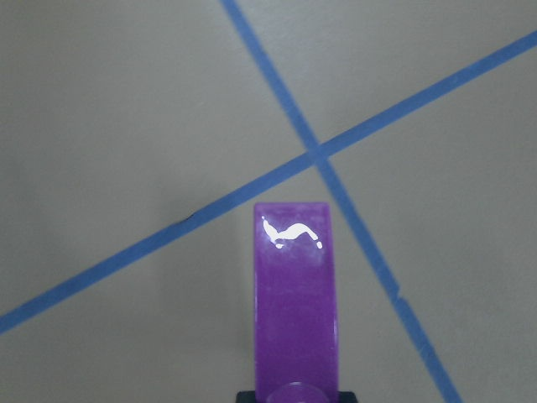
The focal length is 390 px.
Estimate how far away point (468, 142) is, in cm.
26.1
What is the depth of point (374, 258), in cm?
24.8
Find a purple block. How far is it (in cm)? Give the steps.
Location: (295, 287)
Edge pixels: (255, 303), (336, 302)
Apparent size = sqrt((336 - 255)^2 + (303 - 302)^2) = 81 px
True size ≈ 3.1 cm
Distance from the camera = focal length * true size / apparent size = 390 * 3.1 / 81 = 14.9 cm
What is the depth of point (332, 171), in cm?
25.7
